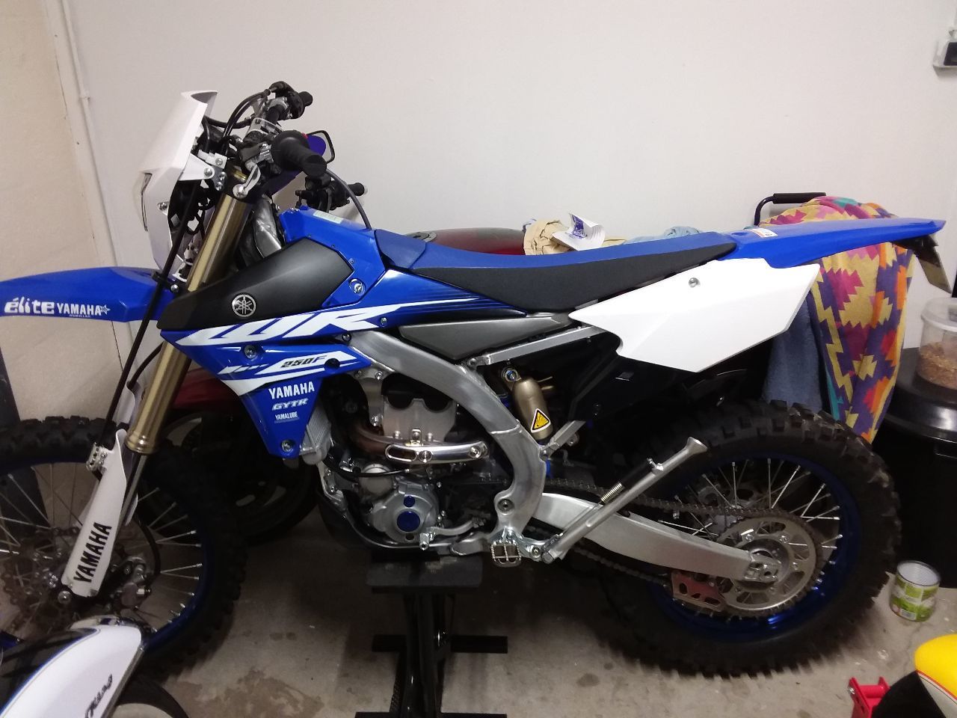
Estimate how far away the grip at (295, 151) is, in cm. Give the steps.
Endpoints: (273, 160), (326, 161)
True size ≈ 7.5 cm
Apparent size = √((326 - 273)² + (161 - 160)²) = 53 px
Focal length ≈ 750 px
Depth = focal length × true size / apparent size = 750 × 7.5 / 53 = 106.1 cm
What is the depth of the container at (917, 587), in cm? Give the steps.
Endpoints: (914, 560), (914, 621)
True size ≈ 15.9 cm
Apparent size = 621 - 560 = 61 px
Depth = focal length × true size / apparent size = 750 × 15.9 / 61 = 195.5 cm
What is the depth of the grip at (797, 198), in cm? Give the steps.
Endpoints: (769, 197), (824, 196)
True size ≈ 13.7 cm
Apparent size = √((824 - 769)² + (197 - 196)²) = 55 px
Depth = focal length × true size / apparent size = 750 × 13.7 / 55 = 186.8 cm
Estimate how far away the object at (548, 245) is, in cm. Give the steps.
Endpoints: (522, 245), (625, 239)
True size ≈ 27.7 cm
Apparent size = √((625 - 522)² + (245 - 239)²) = 103 px
Depth = focal length × true size / apparent size = 750 × 27.7 / 103 = 201.7 cm
